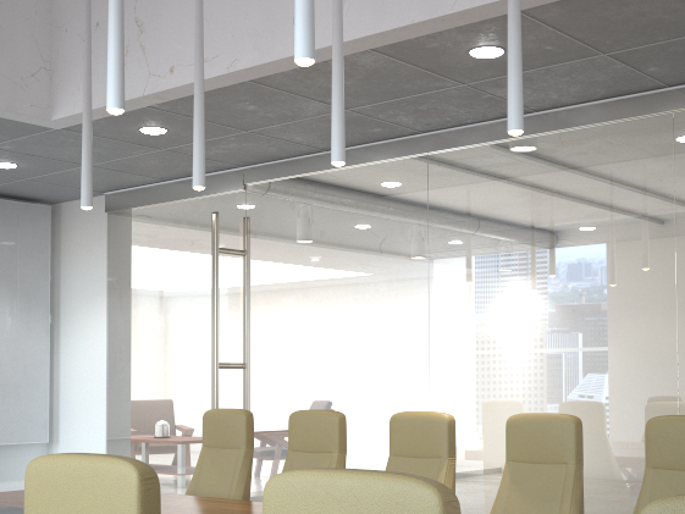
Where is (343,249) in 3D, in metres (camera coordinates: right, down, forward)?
(0.01, -0.06, 8.94)

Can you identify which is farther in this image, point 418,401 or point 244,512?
point 418,401

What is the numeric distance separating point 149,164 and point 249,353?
1.88m

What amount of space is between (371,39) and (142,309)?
518cm

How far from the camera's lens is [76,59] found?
25.8 ft

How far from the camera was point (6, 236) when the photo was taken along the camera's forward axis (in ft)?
36.3

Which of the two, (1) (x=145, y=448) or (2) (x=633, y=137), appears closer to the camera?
(2) (x=633, y=137)

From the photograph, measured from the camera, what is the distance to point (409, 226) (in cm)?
852

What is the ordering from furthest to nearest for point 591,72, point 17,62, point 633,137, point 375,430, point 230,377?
point 230,377, point 375,430, point 17,62, point 633,137, point 591,72

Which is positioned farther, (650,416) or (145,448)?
(145,448)

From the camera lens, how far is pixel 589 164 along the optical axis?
754 centimetres

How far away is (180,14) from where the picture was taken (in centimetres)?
715

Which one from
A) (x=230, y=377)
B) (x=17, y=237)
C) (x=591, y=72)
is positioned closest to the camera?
(x=591, y=72)

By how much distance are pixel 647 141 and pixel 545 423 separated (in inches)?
101

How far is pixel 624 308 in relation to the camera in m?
7.27

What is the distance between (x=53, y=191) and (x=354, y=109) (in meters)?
4.38

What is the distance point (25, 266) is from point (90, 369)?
1252mm

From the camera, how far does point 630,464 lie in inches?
281

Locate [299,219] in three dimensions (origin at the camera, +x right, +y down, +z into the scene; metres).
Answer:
(-0.36, -0.32, 9.29)

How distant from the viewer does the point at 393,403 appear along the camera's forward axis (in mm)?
8467

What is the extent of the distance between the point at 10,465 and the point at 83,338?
1.50 meters

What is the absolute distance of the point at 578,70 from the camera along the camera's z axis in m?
6.79

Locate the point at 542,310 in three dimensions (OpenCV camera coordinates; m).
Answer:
(1.43, 0.38, 7.68)
